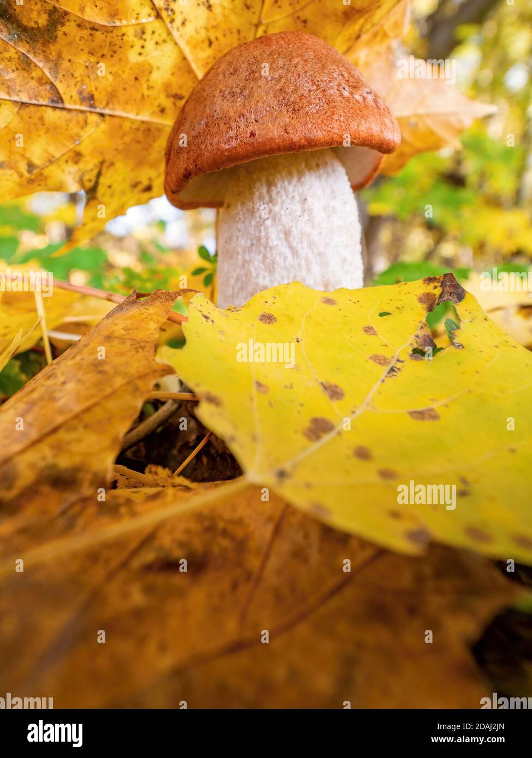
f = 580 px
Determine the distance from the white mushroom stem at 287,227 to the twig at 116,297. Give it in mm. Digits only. 55
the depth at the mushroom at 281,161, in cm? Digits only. 17
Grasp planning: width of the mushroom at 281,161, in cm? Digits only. 6
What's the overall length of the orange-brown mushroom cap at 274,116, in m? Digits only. 0.06
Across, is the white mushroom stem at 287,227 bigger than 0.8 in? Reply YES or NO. YES
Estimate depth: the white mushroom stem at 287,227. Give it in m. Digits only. 0.18
